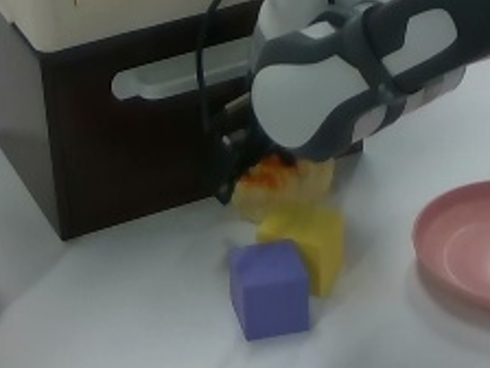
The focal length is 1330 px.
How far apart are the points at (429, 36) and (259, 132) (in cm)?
34.5
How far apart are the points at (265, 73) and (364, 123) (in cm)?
8.2
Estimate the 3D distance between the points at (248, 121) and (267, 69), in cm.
21.1
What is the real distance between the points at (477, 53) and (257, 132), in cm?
36.6
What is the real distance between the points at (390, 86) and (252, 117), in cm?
29.1
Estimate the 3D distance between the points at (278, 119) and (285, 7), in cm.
12.5
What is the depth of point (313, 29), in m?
1.01
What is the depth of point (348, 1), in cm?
105.3
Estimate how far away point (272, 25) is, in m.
1.11
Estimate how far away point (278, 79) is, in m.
0.99
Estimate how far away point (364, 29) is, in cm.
92.0
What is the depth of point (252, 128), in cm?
121.1
